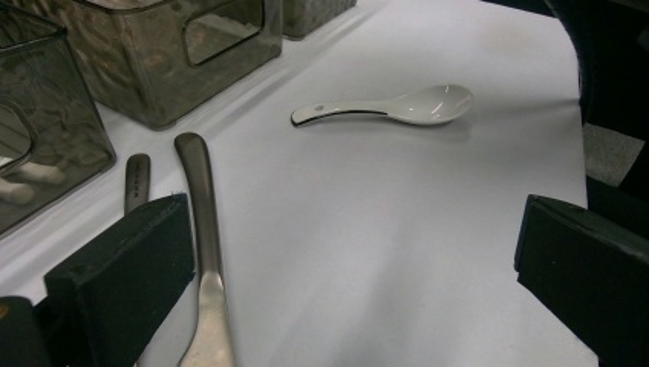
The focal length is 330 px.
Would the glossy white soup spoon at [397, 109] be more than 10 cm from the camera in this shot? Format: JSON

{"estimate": true}

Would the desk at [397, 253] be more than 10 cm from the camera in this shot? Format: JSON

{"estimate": true}

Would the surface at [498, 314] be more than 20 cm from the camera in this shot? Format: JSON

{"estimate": false}

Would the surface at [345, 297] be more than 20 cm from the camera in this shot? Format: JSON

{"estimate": false}

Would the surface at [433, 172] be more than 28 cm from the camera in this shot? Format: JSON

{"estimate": false}

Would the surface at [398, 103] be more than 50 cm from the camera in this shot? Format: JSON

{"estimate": false}

